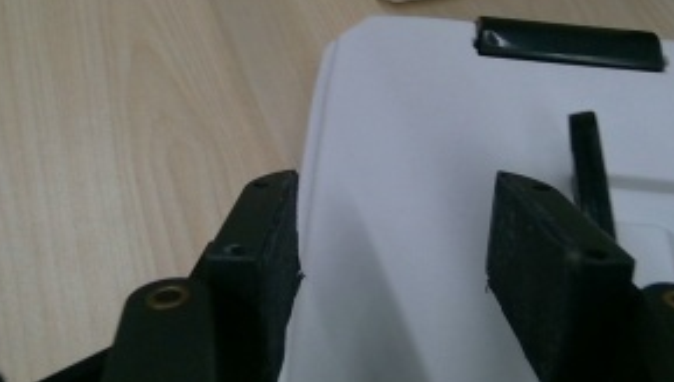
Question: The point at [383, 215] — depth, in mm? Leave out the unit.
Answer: 154

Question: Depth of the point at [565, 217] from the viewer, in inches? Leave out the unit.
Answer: 3.2

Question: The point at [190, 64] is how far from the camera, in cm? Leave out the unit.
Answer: 20.8

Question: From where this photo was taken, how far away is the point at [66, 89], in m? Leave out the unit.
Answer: 0.201

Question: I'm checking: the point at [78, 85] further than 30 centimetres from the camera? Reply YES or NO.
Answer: NO.

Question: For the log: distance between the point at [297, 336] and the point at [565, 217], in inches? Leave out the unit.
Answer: 3.3

